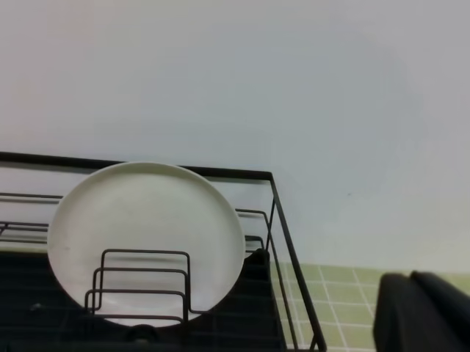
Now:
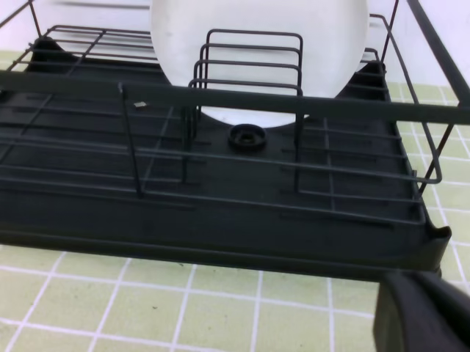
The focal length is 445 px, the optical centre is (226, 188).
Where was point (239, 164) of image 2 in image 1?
out of view
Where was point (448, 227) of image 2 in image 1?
out of view
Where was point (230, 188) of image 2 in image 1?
out of view
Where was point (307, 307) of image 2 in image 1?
out of view
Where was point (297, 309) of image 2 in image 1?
out of view
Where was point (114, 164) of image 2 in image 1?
out of view
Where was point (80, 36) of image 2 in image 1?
out of view
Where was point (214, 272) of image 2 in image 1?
out of view
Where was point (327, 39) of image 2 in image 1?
[213, 250]
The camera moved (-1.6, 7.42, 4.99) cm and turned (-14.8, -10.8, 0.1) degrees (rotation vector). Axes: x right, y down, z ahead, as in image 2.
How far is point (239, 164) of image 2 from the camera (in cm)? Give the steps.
Same point in image 1: out of view, so can't triangulate
Depth ≈ 41.3 cm
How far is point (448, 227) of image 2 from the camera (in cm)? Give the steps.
Same point in image 1: out of view, so can't triangulate
Depth ≈ 33.0 cm
